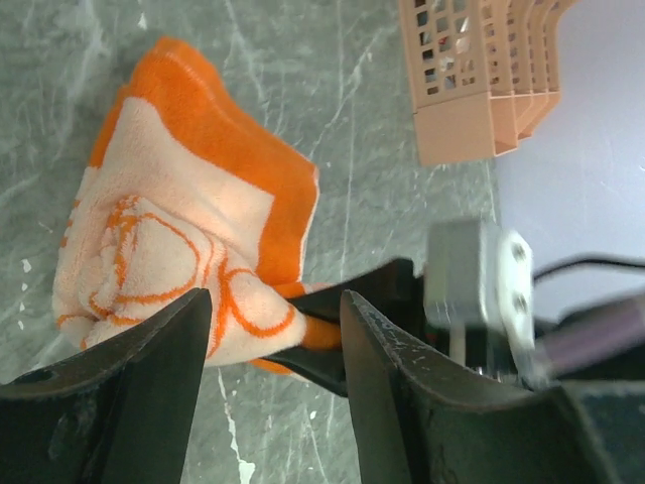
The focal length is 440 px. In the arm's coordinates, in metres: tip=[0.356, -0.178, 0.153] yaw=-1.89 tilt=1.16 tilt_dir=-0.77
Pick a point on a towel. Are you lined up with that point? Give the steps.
Towel: at (199, 194)
Where the gripper would land if it went straight down: (150, 289)
Error right in the picture ~ 0.045 m
Error up in the picture ~ 0.057 m
Picture right, in the arm's axes = (cos(yaw), sin(yaw)) = (cos(-1.89), sin(-1.89)) = (-0.314, -0.949)
Picture up, in the arm's axes = (-sin(yaw), cos(yaw)) = (0.949, -0.314)
Move = error right * picture right + error up * picture up = 0.045 * (-0.314, -0.949) + 0.057 * (0.949, -0.314) = (0.040, -0.061) m
New position = tip + move = (0.356, -0.178) + (0.040, -0.061) = (0.396, -0.239) m
Length of the move = sqrt(0.040**2 + (-0.061)**2) = 0.073 m
Lined up (within 0.02 m)? 0.073 >= 0.02, so no
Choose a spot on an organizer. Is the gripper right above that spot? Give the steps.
Organizer: at (480, 42)
Where the gripper would land if it went straight down: (150, 289)
Error right in the picture ~ 0.339 m
Error up in the picture ~ 0.251 m
Picture right, in the arm's axes = (cos(yaw), sin(yaw)) = (cos(-1.89), sin(-1.89)) = (-0.314, -0.949)
Picture up, in the arm's axes = (-sin(yaw), cos(yaw)) = (0.949, -0.314)
Move = error right * picture right + error up * picture up = 0.339 * (-0.314, -0.949) + 0.251 * (0.949, -0.314) = (0.132, -0.401) m
New position = tip + move = (0.356, -0.178) + (0.132, -0.401) = (0.488, -0.579) m
Length of the move = sqrt(0.132**2 + (-0.401)**2) = 0.422 m
Lined up (within 0.02 m)? 0.422 >= 0.02, so no
